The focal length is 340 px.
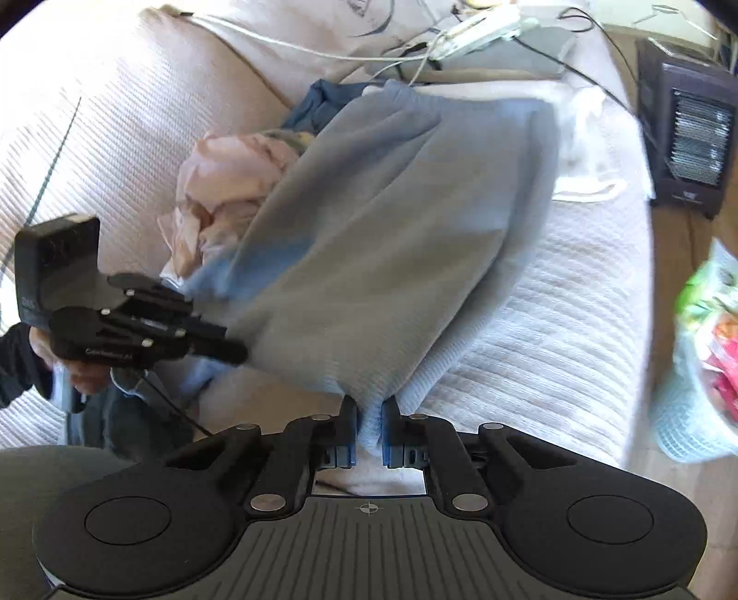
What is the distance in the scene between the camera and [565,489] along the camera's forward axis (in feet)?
0.18

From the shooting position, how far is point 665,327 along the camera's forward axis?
504mm

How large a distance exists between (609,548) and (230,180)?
1.380ft

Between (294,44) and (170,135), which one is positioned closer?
(170,135)

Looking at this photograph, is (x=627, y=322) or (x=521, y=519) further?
(x=627, y=322)

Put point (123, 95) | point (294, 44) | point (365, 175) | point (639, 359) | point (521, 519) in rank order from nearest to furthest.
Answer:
point (521, 519)
point (639, 359)
point (365, 175)
point (123, 95)
point (294, 44)

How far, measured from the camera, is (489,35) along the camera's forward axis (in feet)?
1.29

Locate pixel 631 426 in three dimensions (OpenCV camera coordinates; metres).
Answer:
(0.209, 0.087, 0.207)

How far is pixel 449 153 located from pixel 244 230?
0.25 m

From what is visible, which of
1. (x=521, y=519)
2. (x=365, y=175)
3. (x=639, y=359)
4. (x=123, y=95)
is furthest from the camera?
(x=123, y=95)

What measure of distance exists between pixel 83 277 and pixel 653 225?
1.04 meters

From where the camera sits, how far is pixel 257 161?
345 mm

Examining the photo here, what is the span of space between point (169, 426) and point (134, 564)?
1.188ft

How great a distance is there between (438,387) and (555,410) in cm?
8.3

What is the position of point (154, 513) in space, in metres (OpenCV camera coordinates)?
(-0.040, 0.036, 0.047)

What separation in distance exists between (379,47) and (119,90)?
66.6cm

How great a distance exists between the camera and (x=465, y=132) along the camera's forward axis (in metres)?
0.27

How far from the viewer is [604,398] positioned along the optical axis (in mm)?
198

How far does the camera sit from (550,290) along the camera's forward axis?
233mm

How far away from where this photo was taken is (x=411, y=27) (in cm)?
80.5

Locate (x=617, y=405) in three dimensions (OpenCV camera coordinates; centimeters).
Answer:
(17.9, 6.3, 19.7)

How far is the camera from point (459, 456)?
0.07 meters

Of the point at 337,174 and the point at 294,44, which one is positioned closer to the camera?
the point at 337,174
